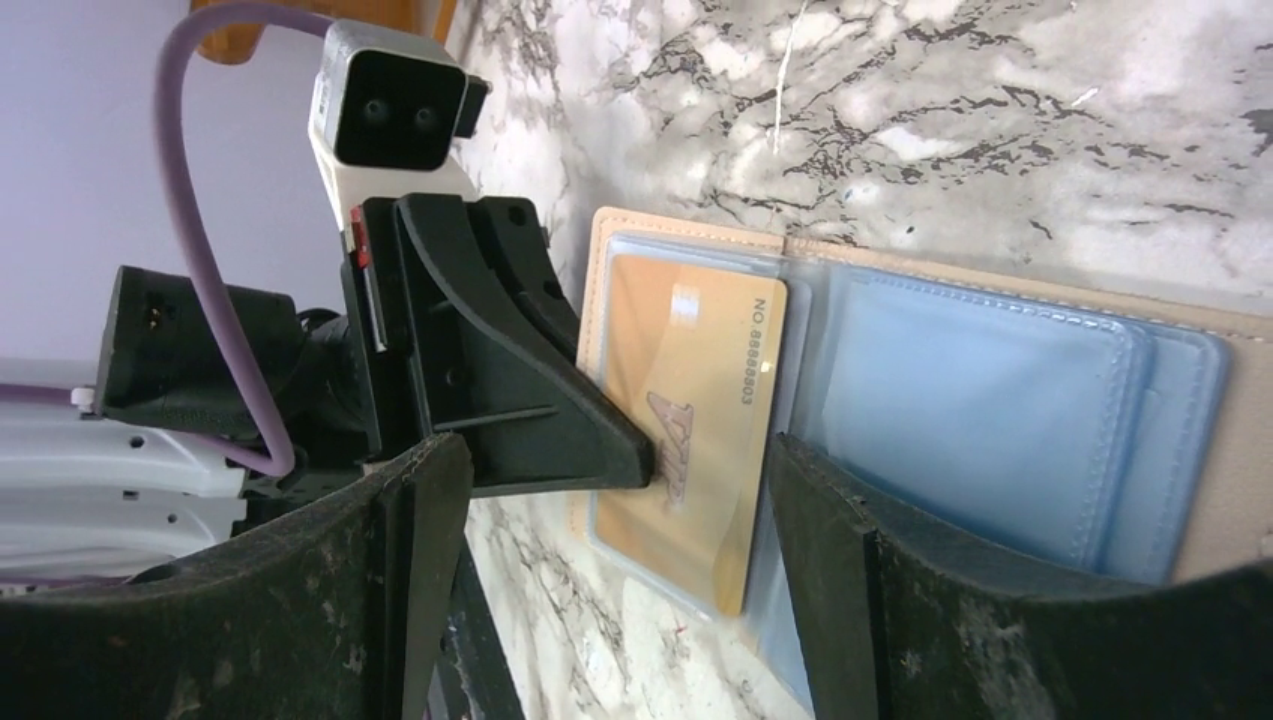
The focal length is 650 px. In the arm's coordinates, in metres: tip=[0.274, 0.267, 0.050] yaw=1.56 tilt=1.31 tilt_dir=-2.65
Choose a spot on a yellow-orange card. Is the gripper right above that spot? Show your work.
Yellow-orange card: pixel (703, 377)
Where the gripper would land: (714, 445)
Offset right in the picture ≈ 0.003 m
Offset up in the picture ≈ 0.017 m
Picture right, in the arm's axes = (cos(yaw), sin(yaw)) = (cos(1.56), sin(1.56)) = (0.011, 1.000)
Picture up, in the arm's axes = (-sin(yaw), cos(yaw)) = (-1.000, 0.011)
Move = offset right · picture right + offset up · picture up = 0.003 · (0.011, 1.000) + 0.017 · (-1.000, 0.011) = (-0.017, 0.003) m
Target = tip + move = (0.274, 0.267) + (-0.017, 0.003) = (0.257, 0.270) m
Distance to move = √((-0.017)² + 0.003²) = 0.017 m
Lined up (within 0.02 m)? 0.017 < 0.02, so yes
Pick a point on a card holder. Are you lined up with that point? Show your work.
Card holder: pixel (978, 396)
Where the gripper would land: (714, 445)
Offset right in the picture ≈ 0.066 m
Offset up in the picture ≈ 0.007 m
Picture right, in the arm's axes = (cos(yaw), sin(yaw)) = (cos(1.56), sin(1.56)) = (0.011, 1.000)
Picture up, in the arm's axes = (-sin(yaw), cos(yaw)) = (-1.000, 0.011)
Move = offset right · picture right + offset up · picture up = 0.066 · (0.011, 1.000) + 0.007 · (-1.000, 0.011) = (-0.006, 0.066) m
Target = tip + move = (0.274, 0.267) + (-0.006, 0.066) = (0.268, 0.333) m
Distance to move = √((-0.006)² + 0.066²) = 0.066 m
Lined up (within 0.02 m)? 0.066 ≥ 0.02, so no
